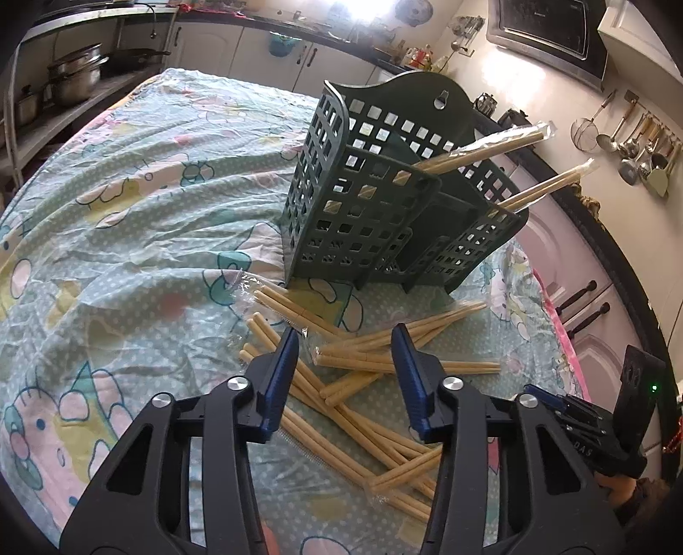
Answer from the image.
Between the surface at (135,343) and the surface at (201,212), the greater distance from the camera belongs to the surface at (201,212).
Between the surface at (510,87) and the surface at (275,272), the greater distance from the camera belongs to the surface at (510,87).
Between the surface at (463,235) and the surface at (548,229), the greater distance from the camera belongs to the surface at (548,229).
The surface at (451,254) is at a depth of 20.3 cm.
